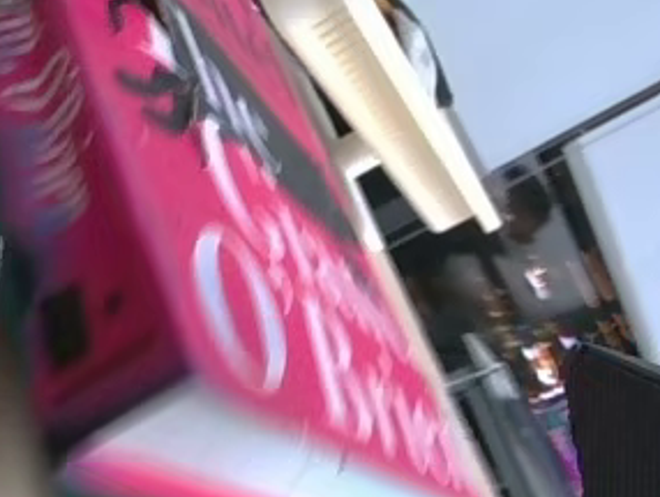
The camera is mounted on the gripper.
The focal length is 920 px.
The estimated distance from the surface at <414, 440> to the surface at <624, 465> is 16.1 cm.
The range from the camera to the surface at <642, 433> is 9.2 cm.
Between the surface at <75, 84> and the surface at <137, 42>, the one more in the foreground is the surface at <75, 84>.
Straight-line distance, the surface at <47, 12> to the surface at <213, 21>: 10.3 cm.
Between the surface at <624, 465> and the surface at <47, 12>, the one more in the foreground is the surface at <624, 465>.
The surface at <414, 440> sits 25.3 cm from the camera.
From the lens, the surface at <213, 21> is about 26.9 cm away.
